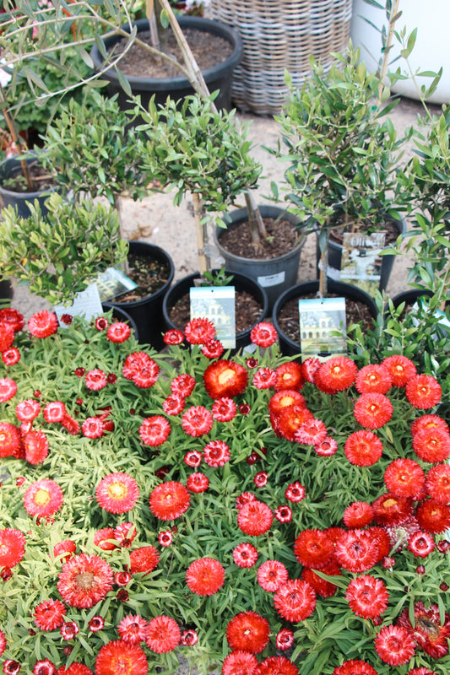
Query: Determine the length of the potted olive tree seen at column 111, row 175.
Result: 0.54 metres.
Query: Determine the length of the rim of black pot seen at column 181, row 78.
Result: 0.41 metres.
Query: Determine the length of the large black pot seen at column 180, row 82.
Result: 0.37 metres.
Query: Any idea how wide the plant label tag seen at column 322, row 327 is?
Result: 0.09 metres.
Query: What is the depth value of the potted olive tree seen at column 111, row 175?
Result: 1.83 metres.
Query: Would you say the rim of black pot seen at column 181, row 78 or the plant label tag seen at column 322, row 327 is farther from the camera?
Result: The rim of black pot.
